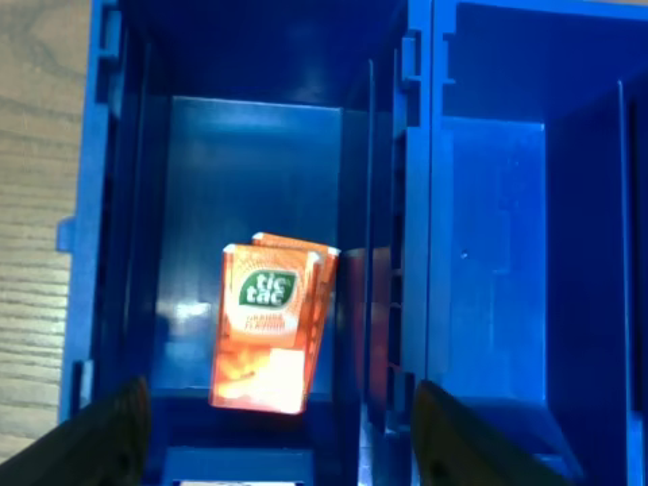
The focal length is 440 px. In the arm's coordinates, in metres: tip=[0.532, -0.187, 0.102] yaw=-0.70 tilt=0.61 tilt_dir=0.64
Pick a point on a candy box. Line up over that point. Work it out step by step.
Candy box: at (270, 324)
Going straight down, the gripper lands at: (256, 366)
Gap right in the picture ~ 0.005 m
Gap up in the picture ~ 0.014 m
Picture right, in the arm's axes = (cos(yaw), sin(yaw)) = (cos(-0.70), sin(-0.70)) = (0.765, -0.644)
Picture up, in the arm's axes = (-sin(yaw), cos(yaw)) = (0.644, 0.765)
Move = gap right * picture right + gap up * picture up = 0.005 * (0.765, -0.644) + 0.014 * (0.644, 0.765) = (0.013, 0.007) m
New position = tip + move = (0.532, -0.187) + (0.013, 0.007) = (0.545, -0.180) m
Distance to move = sqrt(0.013**2 + 0.007**2) = 0.015 m
Lined up already (within 0.02 m)? 0.015 < 0.02, so yes
